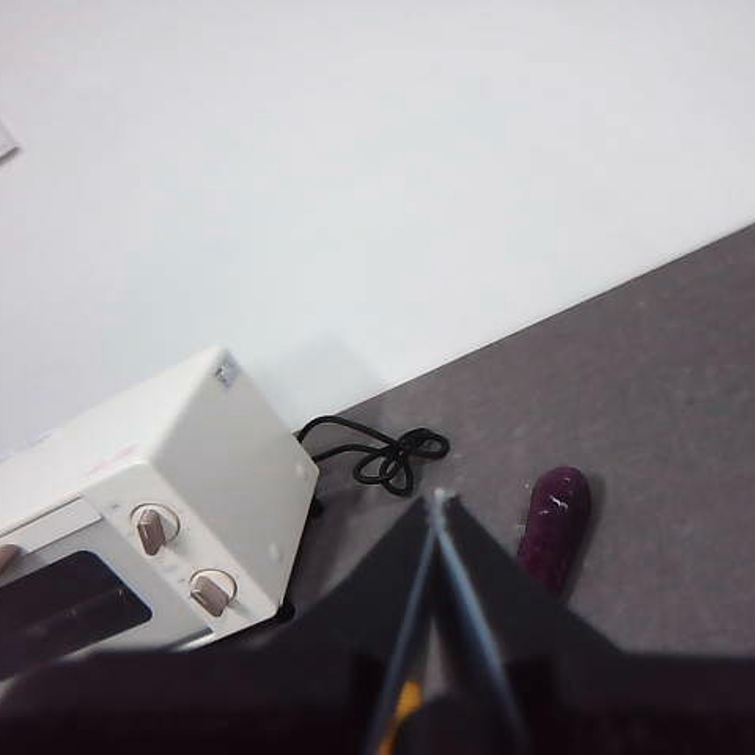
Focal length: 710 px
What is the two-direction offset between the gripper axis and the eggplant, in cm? Right 8.2 centimeters, down 21.1 centimeters.
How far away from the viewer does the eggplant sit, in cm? ~50.4 centimeters.
